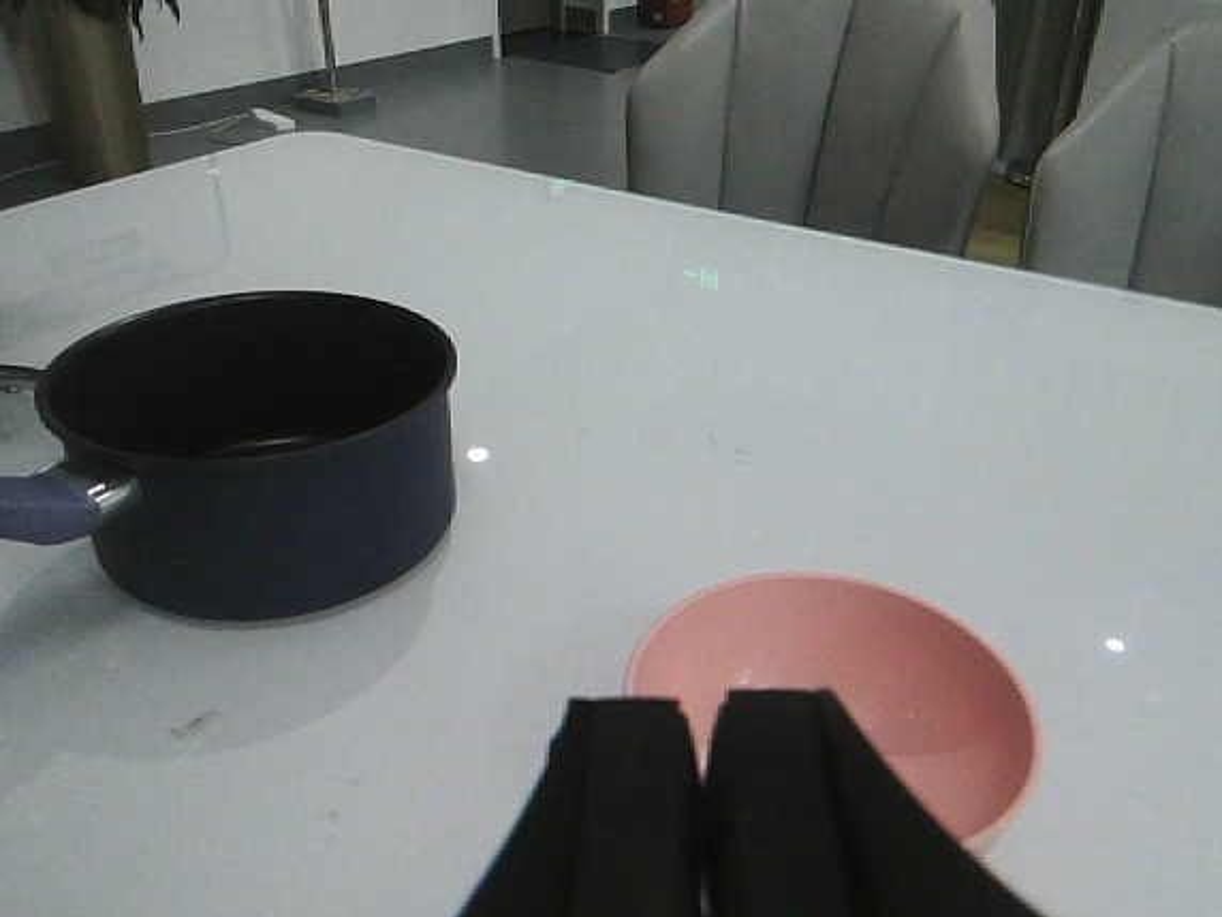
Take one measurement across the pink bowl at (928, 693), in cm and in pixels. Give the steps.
Real span ≈ 13.1 cm
Edge pixels: (653, 628), (1035, 753)
Span in pixels = √((1035 − 653)² + (753 − 628)²) = 402 px
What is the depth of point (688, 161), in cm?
140.3
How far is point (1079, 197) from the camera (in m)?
1.18
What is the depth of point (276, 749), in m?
0.39
